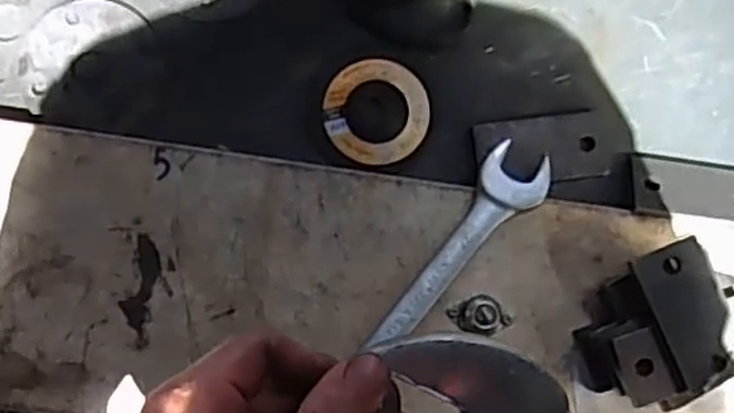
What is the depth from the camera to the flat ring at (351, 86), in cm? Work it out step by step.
Edge pixels: (376, 58), (376, 167)
Physical size across the view ≈ 8.5 cm
Size in pixels = 167 - 58 = 109 px
Focal length ≈ 790 px
Distance = focal length · physical size / size in pixels = 790 · 8.5 / 109 = 61.6 cm
